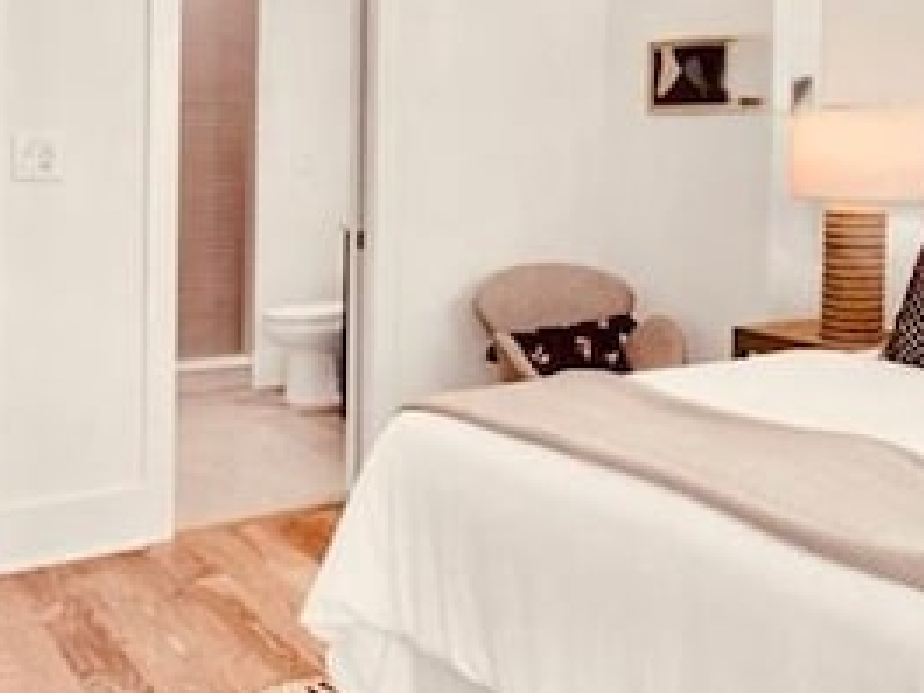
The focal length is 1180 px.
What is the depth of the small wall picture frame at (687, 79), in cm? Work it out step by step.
Endpoints: (649, 76), (730, 75)
True size ~ 27.2 cm
Size in the image = sqrt((730 - 649)**2 + (76 - 75)**2) = 81 px
Distance = focal length * true size / size in the image = 1180 * 27.2 / 81 = 396.2 cm
